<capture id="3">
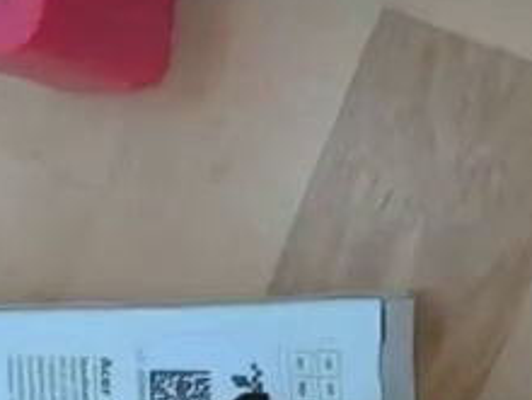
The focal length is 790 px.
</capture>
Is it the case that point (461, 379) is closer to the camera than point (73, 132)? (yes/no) yes
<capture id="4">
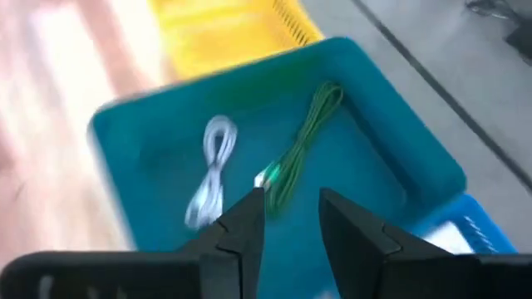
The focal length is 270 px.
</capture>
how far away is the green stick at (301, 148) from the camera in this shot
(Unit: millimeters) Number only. 279
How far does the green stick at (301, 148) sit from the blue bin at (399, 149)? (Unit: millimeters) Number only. 99
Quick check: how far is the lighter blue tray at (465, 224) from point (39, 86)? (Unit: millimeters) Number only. 419
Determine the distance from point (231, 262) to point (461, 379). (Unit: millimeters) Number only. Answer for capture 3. 49
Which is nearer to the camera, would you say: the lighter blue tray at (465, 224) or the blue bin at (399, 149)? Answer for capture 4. lighter blue tray
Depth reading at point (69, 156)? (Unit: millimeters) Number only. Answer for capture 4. 239
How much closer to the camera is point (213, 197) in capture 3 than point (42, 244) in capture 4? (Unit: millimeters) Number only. 53
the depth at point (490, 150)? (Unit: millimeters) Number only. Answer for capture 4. 1466
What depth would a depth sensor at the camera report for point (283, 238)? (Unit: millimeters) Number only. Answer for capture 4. 240
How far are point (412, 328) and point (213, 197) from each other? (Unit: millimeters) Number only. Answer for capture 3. 46
